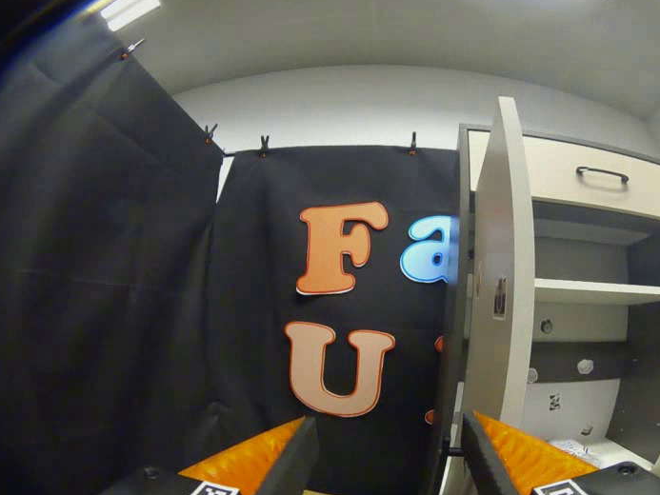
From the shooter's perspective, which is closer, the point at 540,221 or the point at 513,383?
the point at 513,383

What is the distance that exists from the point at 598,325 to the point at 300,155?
111.9 centimetres

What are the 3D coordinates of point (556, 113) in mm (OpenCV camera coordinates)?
(1378, -1049, 1379)

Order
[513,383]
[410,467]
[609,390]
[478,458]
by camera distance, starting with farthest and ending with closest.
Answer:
[410,467] > [609,390] > [513,383] > [478,458]

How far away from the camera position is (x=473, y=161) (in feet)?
1.592

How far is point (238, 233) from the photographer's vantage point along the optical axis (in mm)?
964

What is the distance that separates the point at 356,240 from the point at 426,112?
116.7 cm

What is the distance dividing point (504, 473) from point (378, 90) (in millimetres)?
1997

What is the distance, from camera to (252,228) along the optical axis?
0.978 m

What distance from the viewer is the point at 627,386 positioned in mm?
403

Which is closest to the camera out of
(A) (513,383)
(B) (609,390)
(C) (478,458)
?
(C) (478,458)

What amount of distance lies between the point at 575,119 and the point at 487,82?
25.76 inches

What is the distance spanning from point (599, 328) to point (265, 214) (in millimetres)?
1068

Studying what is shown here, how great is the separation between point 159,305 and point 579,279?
3.522ft

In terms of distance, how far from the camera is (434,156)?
3.211ft

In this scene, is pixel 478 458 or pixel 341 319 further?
pixel 341 319

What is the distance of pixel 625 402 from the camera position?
0.384 metres

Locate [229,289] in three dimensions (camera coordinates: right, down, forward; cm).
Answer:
(-31.9, 14.2, 90.9)

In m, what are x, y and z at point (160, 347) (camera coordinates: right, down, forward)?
(-0.460, 0.278, 0.674)

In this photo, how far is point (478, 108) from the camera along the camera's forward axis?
4.854 feet

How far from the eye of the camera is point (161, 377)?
0.639 m

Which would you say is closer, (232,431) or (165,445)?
(165,445)

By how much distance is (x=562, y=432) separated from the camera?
1.513 ft
